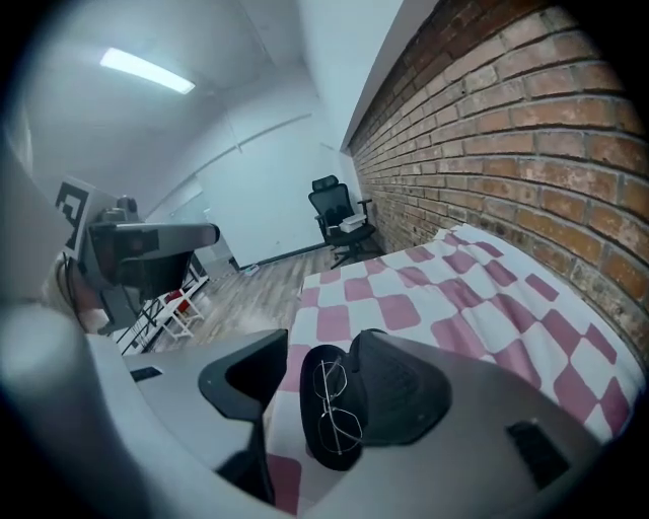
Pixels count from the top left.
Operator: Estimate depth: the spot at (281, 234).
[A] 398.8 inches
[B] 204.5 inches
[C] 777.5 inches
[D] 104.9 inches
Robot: [D]
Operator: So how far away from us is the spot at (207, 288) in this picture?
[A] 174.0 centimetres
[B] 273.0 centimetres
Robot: [B]
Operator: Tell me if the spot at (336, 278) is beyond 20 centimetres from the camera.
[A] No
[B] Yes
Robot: [B]
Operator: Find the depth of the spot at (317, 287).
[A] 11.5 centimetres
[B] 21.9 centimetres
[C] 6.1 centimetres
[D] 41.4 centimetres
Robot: [D]
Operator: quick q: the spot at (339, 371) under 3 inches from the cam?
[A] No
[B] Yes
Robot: [A]
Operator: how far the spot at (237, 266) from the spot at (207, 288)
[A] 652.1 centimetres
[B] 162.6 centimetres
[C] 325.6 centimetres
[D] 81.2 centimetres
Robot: [D]
